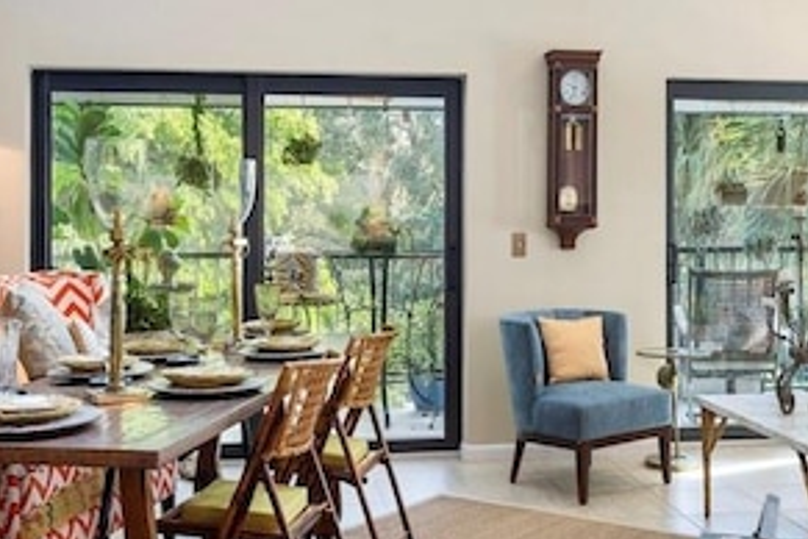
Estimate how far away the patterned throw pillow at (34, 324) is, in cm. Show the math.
Endpoints: (20, 281), (55, 371)
Physical span ≈ 31.8 cm
Span in the image = √((55 - 20)² + (371 - 281)²) = 97 px
Focal length ≈ 1050 px
Distance = focal length × physical span / span in the image = 1050 × 31.8 / 97 = 344.2 cm
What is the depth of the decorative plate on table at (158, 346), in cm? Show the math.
Endpoints: (125, 348), (198, 345)
Physical span ≈ 26.5 cm
Span in the image = √((198 - 125)² + (348 - 345)²) = 73 px
Distance = focal length × physical span / span in the image = 1050 × 26.5 / 73 = 381.2 cm
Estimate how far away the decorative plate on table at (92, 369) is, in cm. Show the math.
Endpoints: (51, 368), (151, 373)
Physical span ≈ 30.8 cm
Span in the image = √((151 - 51)² + (373 - 368)²) = 100 px
Distance = focal length × physical span / span in the image = 1050 × 30.8 / 100 = 323.4 cm
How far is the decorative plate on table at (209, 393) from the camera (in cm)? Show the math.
Endpoints: (151, 393), (265, 387)
Physical span ≈ 31.8 cm
Span in the image = √((265 - 151)² + (393 - 387)²) = 114 px
Distance = focal length × physical span / span in the image = 1050 × 31.8 / 114 = 292.9 cm
